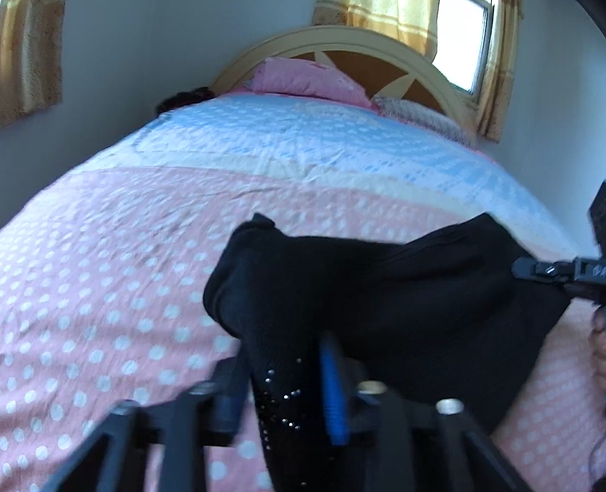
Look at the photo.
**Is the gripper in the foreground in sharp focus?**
No, it is blurred.

**How far does the spot located at x=400, y=304 lie from the point of view of this shot? Answer in cm. Round it. Spell it out.**
Fifteen centimetres.

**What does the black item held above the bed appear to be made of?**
Fabric.

**In this picture, how far from the camera is the bedspread located at x=87, y=288? Answer in cm. Round it. Spell it out.**
Fourteen centimetres.

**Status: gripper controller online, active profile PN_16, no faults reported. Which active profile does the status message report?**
PN_16

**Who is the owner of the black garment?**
The photo does not show who owns the black garment.

